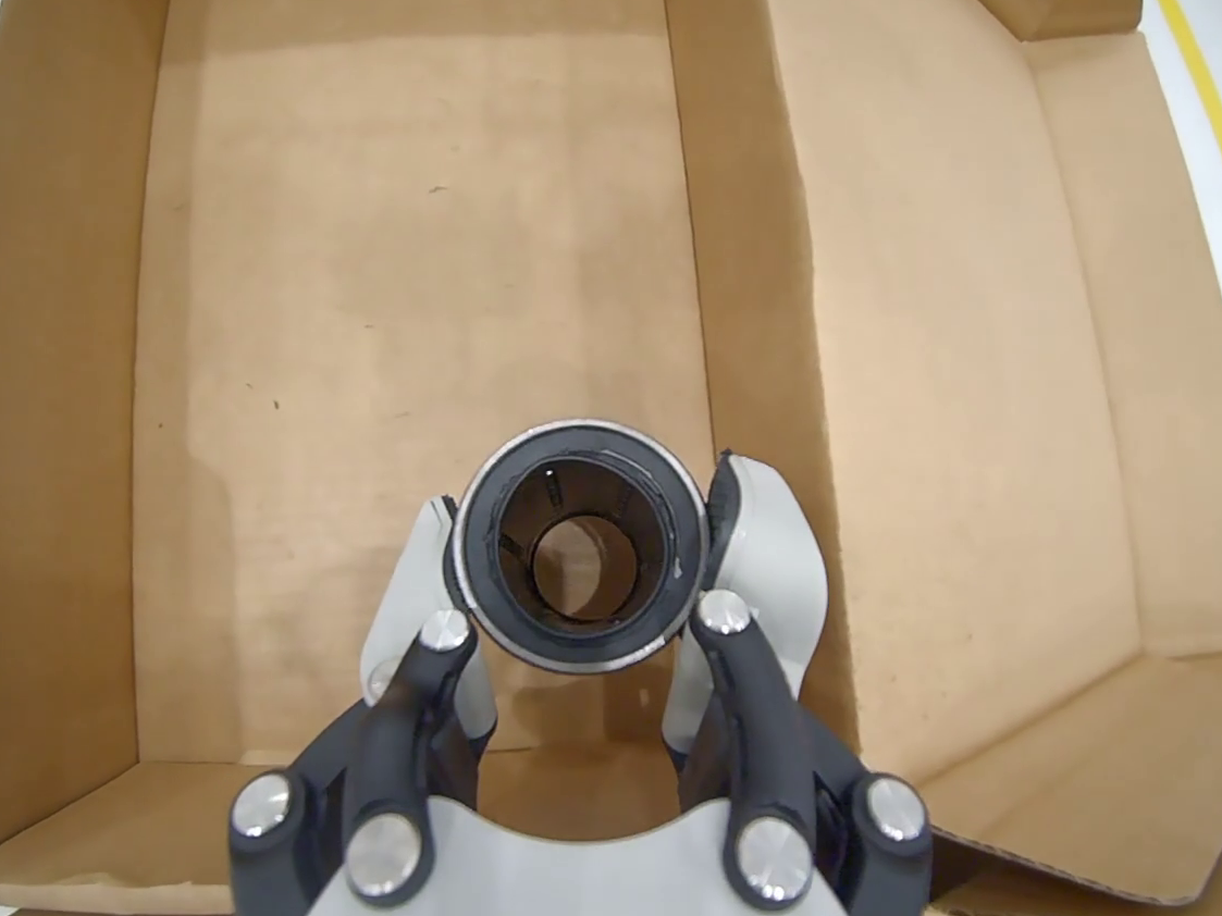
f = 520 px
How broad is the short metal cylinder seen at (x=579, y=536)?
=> My estimate is 5.1 cm.
